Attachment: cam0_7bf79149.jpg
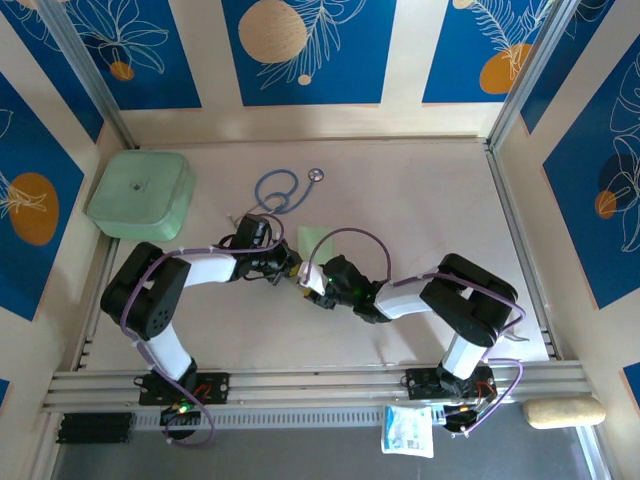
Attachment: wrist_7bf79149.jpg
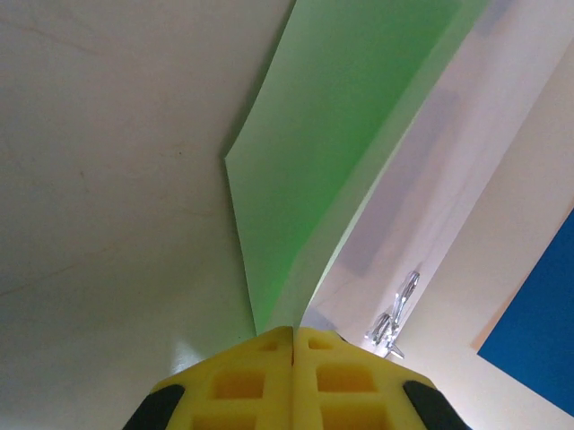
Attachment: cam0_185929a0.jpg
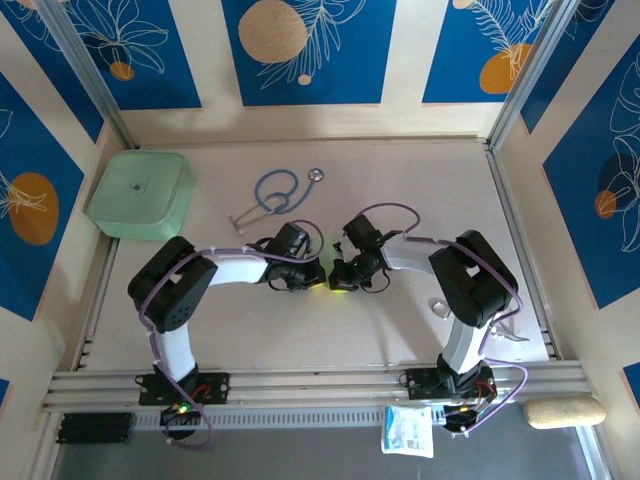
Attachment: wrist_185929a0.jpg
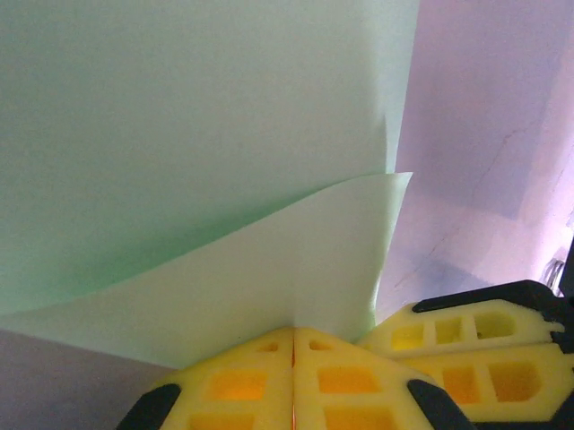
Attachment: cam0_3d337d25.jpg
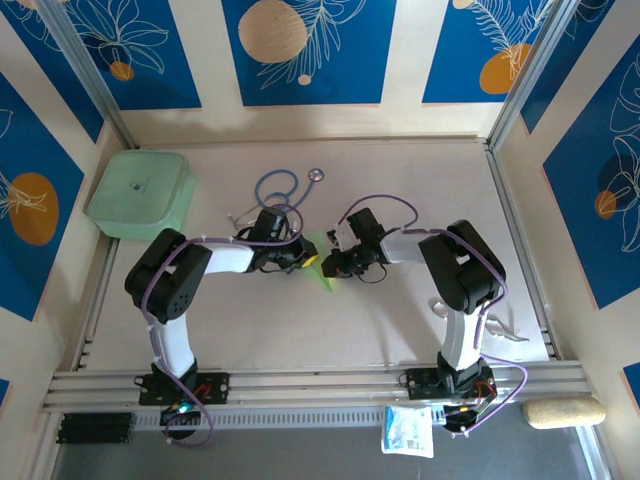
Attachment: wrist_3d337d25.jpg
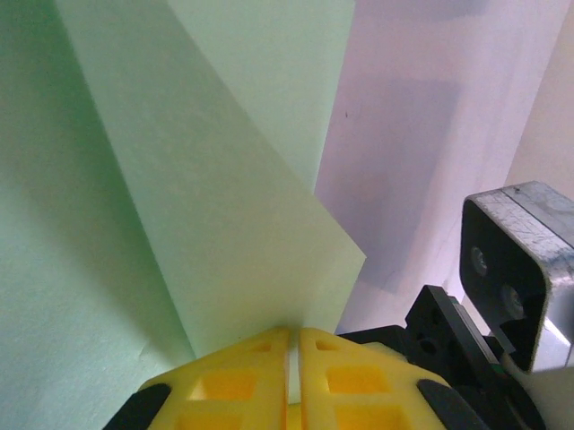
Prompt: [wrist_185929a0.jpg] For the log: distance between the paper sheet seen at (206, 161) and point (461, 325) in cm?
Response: 8.5

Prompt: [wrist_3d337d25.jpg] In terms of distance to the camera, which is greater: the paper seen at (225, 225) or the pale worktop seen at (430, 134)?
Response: pale worktop

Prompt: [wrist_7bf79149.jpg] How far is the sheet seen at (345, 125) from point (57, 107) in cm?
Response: 6.2

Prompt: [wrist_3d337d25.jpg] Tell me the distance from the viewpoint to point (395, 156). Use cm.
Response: 16.8

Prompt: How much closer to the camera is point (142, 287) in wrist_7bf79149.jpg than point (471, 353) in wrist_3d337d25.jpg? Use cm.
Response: 4.2

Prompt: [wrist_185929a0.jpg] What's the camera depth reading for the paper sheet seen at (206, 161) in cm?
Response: 6.4

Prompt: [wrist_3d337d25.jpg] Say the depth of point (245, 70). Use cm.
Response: 8.3

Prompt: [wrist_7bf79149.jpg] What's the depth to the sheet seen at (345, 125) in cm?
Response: 9.0

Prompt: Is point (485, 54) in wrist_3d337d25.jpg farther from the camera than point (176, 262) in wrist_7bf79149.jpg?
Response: Yes

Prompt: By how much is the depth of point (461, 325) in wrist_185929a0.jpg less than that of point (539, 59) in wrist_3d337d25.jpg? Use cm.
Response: 32.3

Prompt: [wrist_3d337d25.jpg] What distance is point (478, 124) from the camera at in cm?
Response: 28.2

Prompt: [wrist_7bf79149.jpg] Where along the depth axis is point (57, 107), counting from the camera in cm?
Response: 5.5

